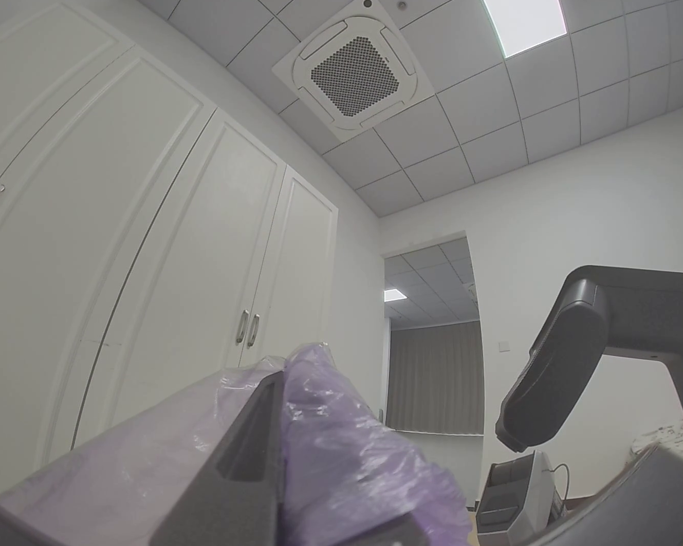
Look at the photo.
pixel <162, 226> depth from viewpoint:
61cm
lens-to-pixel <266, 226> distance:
95cm
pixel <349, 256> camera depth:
254cm
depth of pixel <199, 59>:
139cm
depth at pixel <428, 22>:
129cm
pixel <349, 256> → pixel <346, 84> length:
149cm
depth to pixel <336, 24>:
131cm
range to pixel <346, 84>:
173cm
